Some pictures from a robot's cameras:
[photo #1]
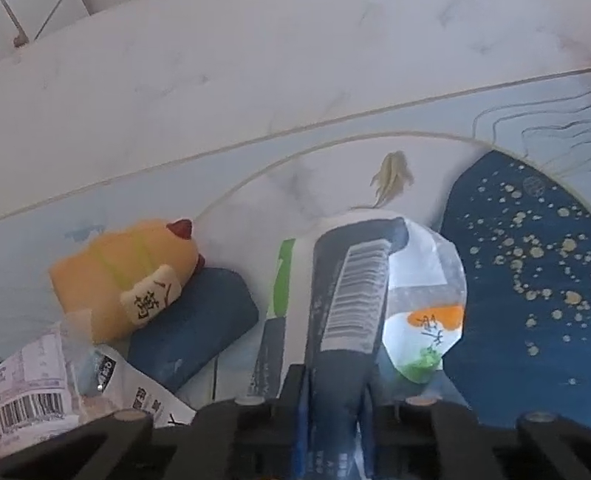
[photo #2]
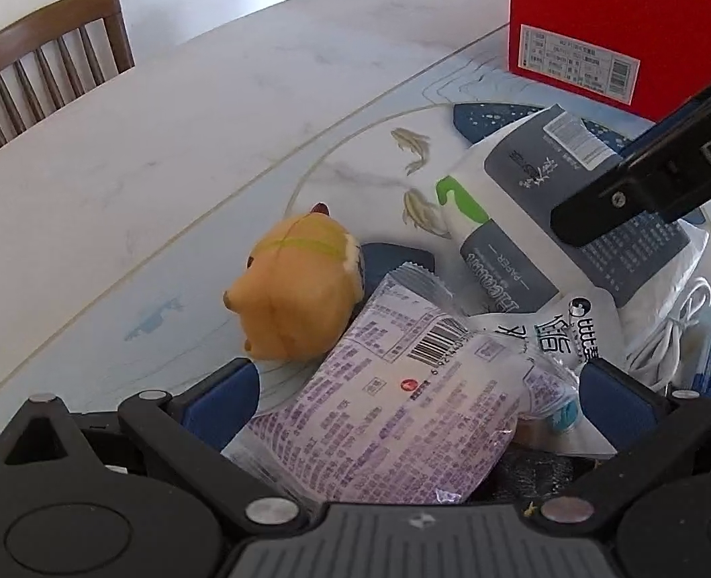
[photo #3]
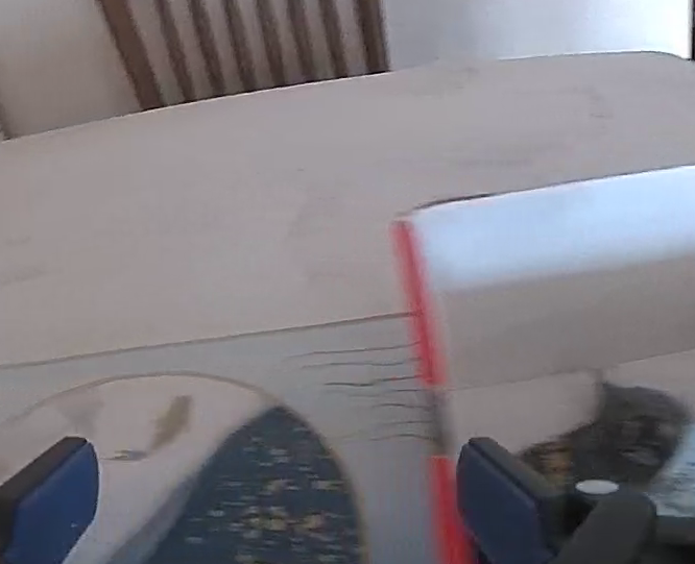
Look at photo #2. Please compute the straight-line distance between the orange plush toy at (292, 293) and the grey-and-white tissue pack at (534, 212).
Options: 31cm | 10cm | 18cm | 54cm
10cm
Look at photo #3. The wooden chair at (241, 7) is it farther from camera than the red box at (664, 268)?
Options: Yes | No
Yes
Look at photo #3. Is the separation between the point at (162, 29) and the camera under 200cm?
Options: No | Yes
Yes
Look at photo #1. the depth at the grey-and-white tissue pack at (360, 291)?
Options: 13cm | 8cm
13cm
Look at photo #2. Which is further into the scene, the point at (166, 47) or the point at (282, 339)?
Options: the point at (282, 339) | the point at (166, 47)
the point at (166, 47)
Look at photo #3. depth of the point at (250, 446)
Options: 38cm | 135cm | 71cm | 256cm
38cm
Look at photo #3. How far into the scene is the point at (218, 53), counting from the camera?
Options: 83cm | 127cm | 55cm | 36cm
127cm
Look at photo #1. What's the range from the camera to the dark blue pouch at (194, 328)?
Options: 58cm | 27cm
27cm
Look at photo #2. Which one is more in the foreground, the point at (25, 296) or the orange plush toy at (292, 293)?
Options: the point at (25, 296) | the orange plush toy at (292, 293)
the orange plush toy at (292, 293)
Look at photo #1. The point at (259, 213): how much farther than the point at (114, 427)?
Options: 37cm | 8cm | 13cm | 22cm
22cm
